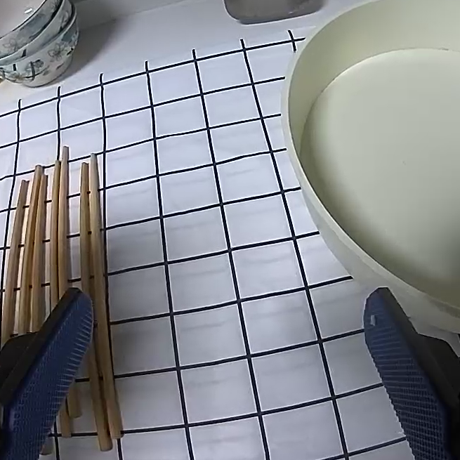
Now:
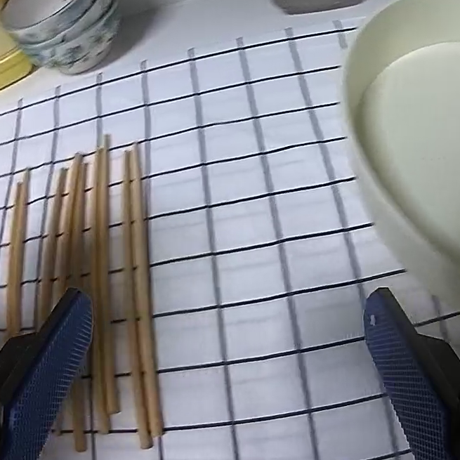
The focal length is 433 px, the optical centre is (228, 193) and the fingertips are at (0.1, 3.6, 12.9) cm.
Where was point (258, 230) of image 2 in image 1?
[209, 239]
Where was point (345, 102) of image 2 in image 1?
[286, 113]
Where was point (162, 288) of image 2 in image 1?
[118, 297]
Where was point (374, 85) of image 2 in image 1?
[323, 95]
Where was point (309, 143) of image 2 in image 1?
[259, 153]
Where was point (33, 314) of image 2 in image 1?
out of view
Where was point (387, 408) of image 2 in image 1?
[337, 409]
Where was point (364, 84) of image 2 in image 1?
[313, 94]
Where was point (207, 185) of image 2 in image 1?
[161, 195]
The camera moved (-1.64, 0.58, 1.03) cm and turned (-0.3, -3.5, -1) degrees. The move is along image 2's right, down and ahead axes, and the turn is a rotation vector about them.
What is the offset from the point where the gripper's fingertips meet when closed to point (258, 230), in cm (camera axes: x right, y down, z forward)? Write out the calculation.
Match in image 1: (209, 239)
Lens distortion: small
Corrected for the turn = (209, 239) rotated by (0.3, 3.5, 1) degrees = (235, 237)
Shift in x = 235 − 258 = -23 px
Pixels from centre = 235 − 228 = 7 px
Depth = (focal length × move right − pixels from centre × move ahead) / shift = (433 × (-1.64) − 7 × 1.03) / (-23) = (-710.12 − 7.21) / (-23) = -717.33 / (-23) = 31.2 cm
Right of the camera = (x − centre x) × depth / focal length = (258 − 228) × 31.2 / 433 = 2.2 cm
Down from the camera = (y − centre y) × depth / focal length = (230 − 193) × 31.2 / 433 = 2.7 cm
From the fingertips = (right, down, depth) − fingertips = (2.2, 2.7, 31.2) − (0.1, 3.6, 12.9) = (2.1, -0.9, 18.3) cm
Between the fingers? no
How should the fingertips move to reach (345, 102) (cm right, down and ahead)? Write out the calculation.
Match in image 1: (286, 113)
Lens distortion: too large to triangulate
Estimated depth ≈ 25.4 cm
Right of the camera ≈ 7.1 cm
Down from the camera ≈ -5.6 cm
From the fingertips = (right, down, depth) − fingertips = (7.1, -5.6, 25.4) − (0.1, 3.6, 12.9) = (7.0, -9.2, 12.5) cm
Between the fingers? no
